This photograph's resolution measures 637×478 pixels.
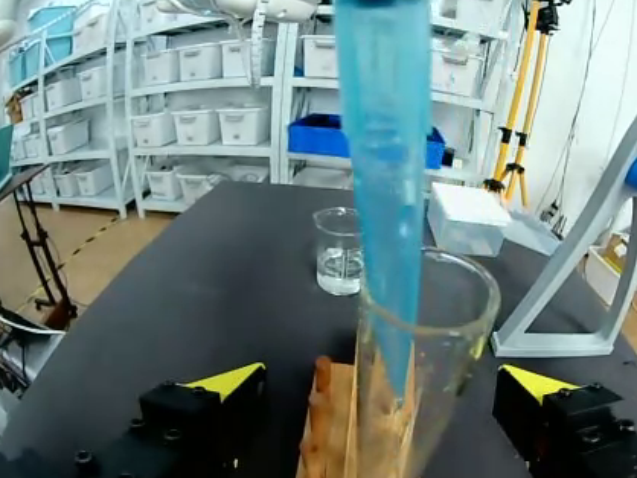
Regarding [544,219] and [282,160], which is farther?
[544,219]

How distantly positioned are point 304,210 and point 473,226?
0.285 metres

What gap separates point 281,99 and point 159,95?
4.359ft

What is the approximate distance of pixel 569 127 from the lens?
1.754 meters

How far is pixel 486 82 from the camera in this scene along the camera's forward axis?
5.376 ft

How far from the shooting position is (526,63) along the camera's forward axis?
115.5 centimetres

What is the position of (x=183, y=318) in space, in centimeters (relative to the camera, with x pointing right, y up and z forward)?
(-15.1, -8.3, 32.4)

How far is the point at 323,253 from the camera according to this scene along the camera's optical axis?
34.7 centimetres

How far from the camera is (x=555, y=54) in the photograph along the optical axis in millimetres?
1536

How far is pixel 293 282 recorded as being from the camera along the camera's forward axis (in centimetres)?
38.4

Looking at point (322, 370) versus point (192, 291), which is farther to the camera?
point (192, 291)

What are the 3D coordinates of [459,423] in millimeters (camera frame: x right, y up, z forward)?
(108, -151, 210)

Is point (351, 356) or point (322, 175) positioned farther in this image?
point (322, 175)

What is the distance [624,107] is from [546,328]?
271.5 centimetres

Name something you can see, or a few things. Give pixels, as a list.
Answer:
- test tube (422, 358)
- beaker (339, 251)

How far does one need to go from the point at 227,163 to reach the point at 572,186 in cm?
266.8

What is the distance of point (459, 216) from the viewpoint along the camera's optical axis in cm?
41.8

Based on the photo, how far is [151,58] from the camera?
66.89 inches
